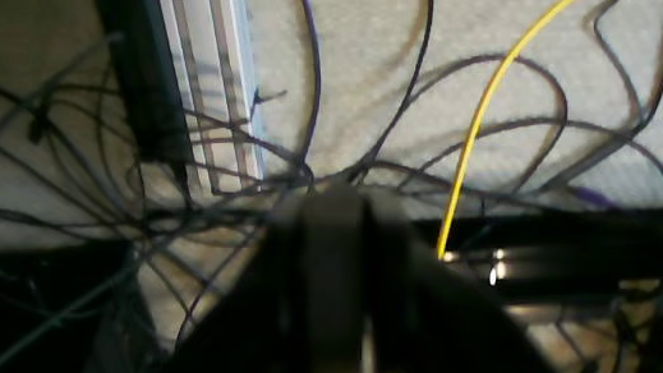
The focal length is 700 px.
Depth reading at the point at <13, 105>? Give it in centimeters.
About 72.0 centimetres
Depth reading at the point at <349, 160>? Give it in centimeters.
About 74.7 centimetres
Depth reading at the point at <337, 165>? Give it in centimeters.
About 74.9 centimetres
